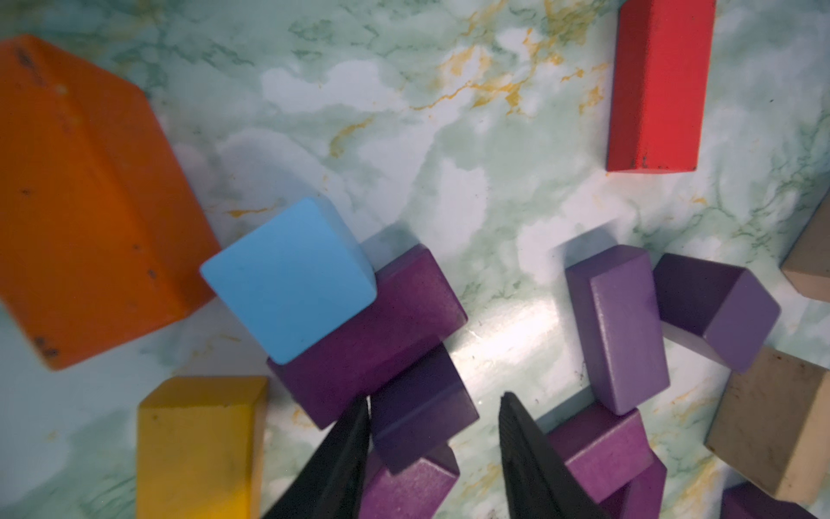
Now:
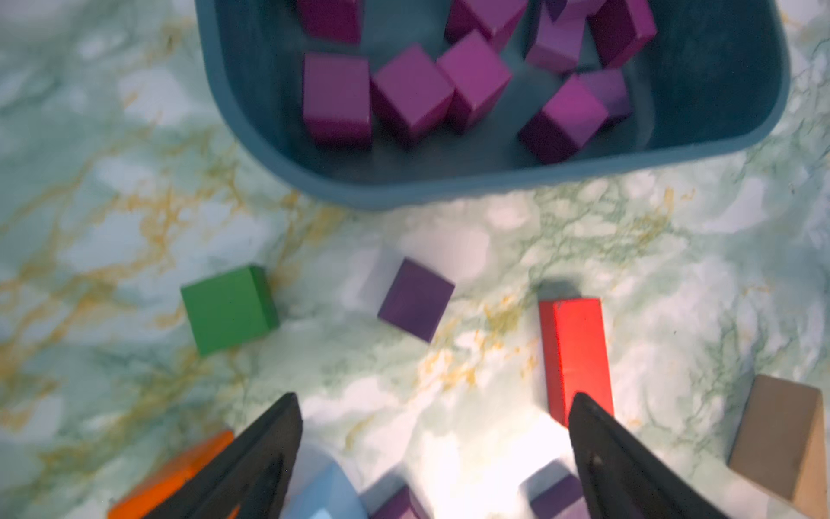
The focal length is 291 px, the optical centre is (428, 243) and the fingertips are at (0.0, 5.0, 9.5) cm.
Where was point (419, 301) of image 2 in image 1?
out of view
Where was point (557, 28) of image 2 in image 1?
out of view
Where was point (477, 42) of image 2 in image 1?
out of view
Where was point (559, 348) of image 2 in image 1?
[645, 78]
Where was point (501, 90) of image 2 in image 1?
out of view
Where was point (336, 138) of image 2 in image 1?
out of view
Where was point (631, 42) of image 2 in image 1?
out of view
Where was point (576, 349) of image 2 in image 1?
[665, 86]
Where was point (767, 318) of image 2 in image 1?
out of view
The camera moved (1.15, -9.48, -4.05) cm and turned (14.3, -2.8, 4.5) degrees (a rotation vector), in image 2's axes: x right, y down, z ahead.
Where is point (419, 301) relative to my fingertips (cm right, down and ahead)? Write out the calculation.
In image 1: out of view, so can't triangulate
Estimated depth ≈ 14.3 cm
Right of the camera ≈ -0.4 cm
Down from the camera ≈ 2.7 cm
From the fingertips = (right, down, depth) − fingertips = (-0.4, 2.7, 14.3) − (0.0, 5.0, 9.5) = (-0.4, -2.3, 4.8) cm
Between the fingers? no
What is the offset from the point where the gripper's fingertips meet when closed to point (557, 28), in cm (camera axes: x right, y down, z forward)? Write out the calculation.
In image 1: out of view, so can't triangulate
Estimated depth ≈ 17.4 cm
Right of the camera ≈ 7.7 cm
Down from the camera ≈ -12.0 cm
From the fingertips = (right, down, depth) − fingertips = (7.7, -12.0, 17.4) − (0.0, 5.0, 9.5) = (7.7, -17.0, 7.9) cm
Between the fingers? no
